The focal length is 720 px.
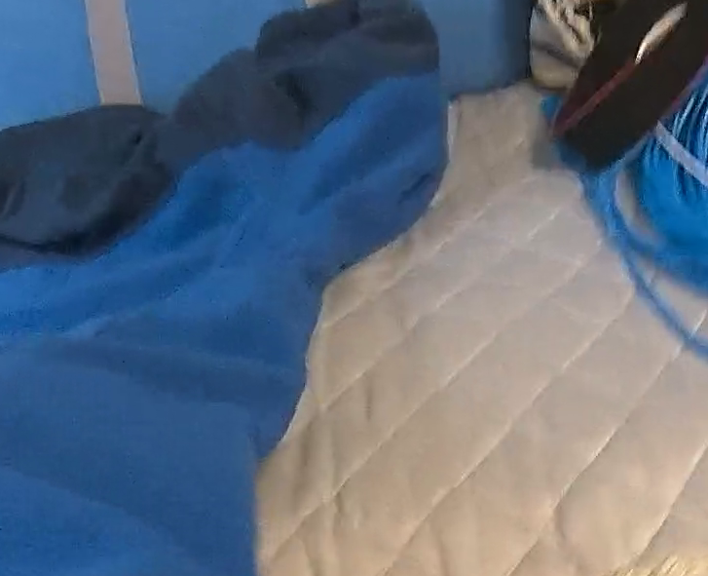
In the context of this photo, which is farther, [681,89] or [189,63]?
[189,63]

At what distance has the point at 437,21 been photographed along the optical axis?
0.660 meters

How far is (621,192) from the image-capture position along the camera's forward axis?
0.509 m

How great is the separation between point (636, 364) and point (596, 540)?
0.375 ft

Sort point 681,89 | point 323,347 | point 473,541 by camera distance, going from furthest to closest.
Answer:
point 681,89, point 323,347, point 473,541

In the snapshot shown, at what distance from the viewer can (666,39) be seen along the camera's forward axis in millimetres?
497

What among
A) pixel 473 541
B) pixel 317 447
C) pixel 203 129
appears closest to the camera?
pixel 473 541

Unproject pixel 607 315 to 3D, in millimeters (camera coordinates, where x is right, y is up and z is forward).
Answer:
(147, -13, 407)

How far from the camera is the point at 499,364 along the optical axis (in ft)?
1.264

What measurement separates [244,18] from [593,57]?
32.1cm

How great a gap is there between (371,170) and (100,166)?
26.1 cm

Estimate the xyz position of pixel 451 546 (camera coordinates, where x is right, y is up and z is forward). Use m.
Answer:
(0.042, -0.113, 0.302)

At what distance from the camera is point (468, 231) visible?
0.499 m

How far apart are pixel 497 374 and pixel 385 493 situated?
0.310ft

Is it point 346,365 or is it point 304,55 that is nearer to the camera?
point 346,365

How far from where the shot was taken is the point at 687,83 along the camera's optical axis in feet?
1.589

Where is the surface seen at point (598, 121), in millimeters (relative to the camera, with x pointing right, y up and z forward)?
(181, 133, 524)

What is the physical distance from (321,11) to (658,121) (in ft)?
0.962

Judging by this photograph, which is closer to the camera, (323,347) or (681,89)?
(323,347)

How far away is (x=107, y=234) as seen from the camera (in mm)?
575

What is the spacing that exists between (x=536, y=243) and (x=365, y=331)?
0.137 metres

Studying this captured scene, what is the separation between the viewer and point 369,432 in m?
0.362

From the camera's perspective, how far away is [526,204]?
519mm
